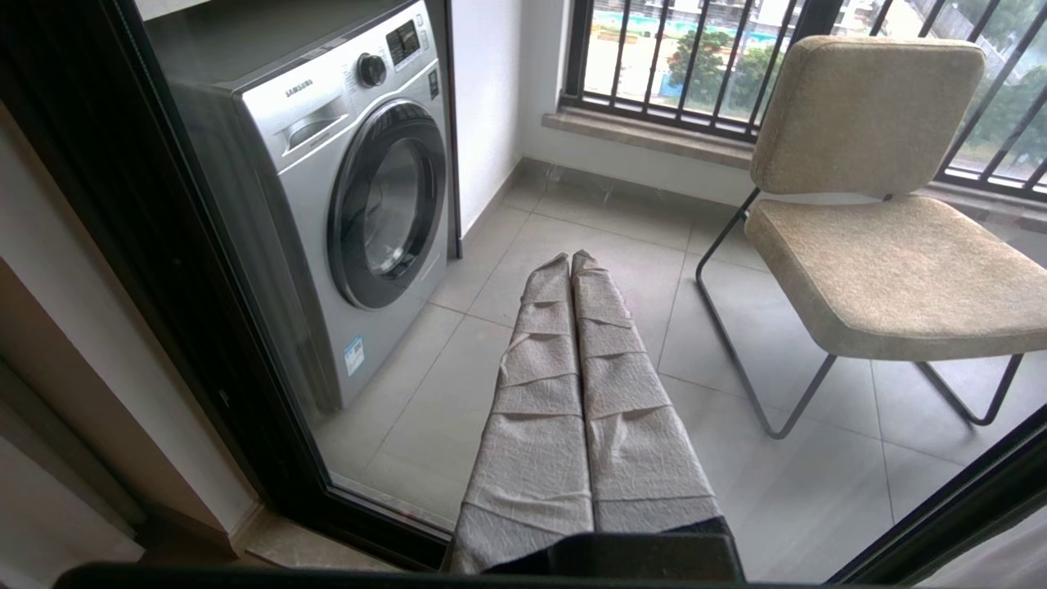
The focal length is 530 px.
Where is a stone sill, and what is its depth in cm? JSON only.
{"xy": [641, 133], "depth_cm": 188.8}
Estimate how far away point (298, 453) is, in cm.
98.7
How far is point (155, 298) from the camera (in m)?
0.687
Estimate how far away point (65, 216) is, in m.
0.590
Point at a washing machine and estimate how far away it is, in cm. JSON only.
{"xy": [307, 84], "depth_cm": 87.0}
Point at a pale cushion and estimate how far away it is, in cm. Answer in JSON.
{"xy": [873, 92], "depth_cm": 128.3}
